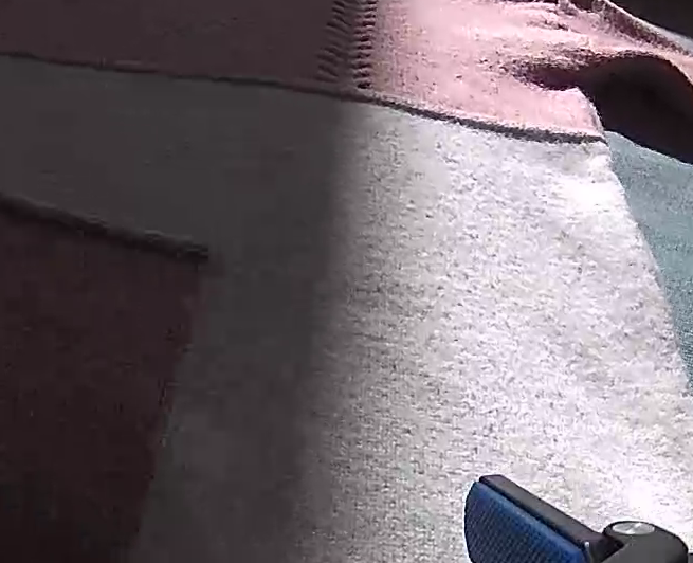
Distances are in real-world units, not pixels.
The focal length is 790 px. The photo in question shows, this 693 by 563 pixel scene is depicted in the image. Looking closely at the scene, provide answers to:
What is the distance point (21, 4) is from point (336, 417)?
0.252m

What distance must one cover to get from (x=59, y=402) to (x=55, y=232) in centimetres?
6.1

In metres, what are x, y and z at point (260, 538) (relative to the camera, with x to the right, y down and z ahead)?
(-0.017, 0.052, 0.155)

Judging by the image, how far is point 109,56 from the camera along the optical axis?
0.294 meters

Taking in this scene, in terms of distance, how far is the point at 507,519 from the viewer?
0.119m

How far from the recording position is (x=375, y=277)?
225 millimetres

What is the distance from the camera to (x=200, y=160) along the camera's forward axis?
25.1cm

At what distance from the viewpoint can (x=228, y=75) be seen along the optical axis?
0.976 feet

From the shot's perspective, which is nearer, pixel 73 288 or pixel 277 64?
pixel 73 288

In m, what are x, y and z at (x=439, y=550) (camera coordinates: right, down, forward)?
(0.021, 0.057, 0.162)

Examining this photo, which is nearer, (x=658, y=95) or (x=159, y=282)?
(x=159, y=282)

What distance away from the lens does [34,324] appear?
0.599 ft

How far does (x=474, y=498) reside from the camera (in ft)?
0.428

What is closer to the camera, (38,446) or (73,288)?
(38,446)

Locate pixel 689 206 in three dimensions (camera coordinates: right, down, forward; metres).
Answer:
(0.145, -0.031, 0.310)

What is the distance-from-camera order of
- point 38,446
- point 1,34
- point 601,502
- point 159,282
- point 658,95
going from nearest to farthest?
point 38,446, point 601,502, point 159,282, point 1,34, point 658,95

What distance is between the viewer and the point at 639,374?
8.49 inches

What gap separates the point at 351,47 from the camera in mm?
340

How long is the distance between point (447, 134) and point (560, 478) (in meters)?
0.151

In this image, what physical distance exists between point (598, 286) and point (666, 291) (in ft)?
0.112

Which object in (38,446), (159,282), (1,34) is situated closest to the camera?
(38,446)

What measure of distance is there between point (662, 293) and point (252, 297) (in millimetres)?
143

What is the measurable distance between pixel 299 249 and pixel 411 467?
7.7 cm
